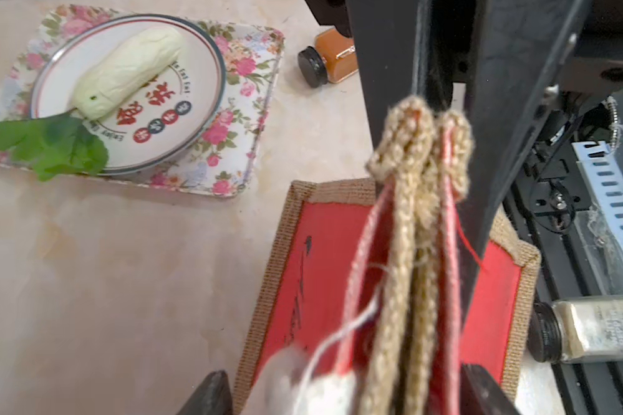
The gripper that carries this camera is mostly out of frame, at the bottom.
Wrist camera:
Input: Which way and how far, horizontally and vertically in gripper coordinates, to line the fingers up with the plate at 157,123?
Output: 0.192 m to the left / 0.081 m down
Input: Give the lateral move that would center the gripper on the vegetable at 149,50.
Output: 0.200 m to the left
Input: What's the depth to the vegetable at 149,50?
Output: 0.442 m
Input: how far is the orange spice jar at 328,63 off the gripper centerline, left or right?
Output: 0.011 m to the left
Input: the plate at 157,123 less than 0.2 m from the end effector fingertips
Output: nope
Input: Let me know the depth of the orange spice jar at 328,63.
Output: 0.457 m
